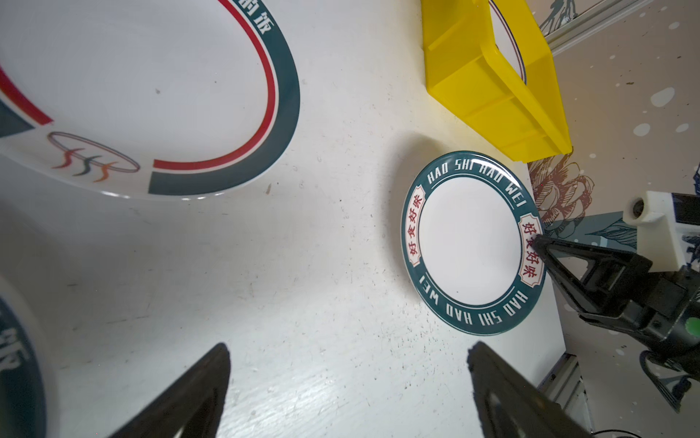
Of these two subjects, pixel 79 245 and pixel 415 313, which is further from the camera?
pixel 415 313

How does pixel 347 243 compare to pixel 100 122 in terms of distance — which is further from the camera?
pixel 347 243

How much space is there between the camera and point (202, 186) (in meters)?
0.149

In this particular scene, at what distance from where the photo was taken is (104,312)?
0.122 metres

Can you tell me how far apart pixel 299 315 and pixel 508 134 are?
474mm

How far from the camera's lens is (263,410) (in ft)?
0.520

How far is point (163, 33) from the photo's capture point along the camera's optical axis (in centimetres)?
16.2

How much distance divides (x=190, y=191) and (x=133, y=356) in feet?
0.277

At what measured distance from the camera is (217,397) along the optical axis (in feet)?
0.281

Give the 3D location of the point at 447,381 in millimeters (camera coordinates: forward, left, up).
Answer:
(278, -112, -177)

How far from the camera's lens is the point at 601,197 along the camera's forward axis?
1.841 ft

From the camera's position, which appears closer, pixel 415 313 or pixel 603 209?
pixel 415 313

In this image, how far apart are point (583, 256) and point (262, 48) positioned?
0.360 metres

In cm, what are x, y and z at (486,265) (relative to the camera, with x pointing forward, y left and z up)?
(27.7, -15.6, -5.4)

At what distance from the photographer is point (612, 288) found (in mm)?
237

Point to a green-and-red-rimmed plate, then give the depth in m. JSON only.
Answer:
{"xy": [132, 76], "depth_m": 0.147}

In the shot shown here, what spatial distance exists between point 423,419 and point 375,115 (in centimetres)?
30.2

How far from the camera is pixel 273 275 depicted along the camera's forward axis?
0.584 feet
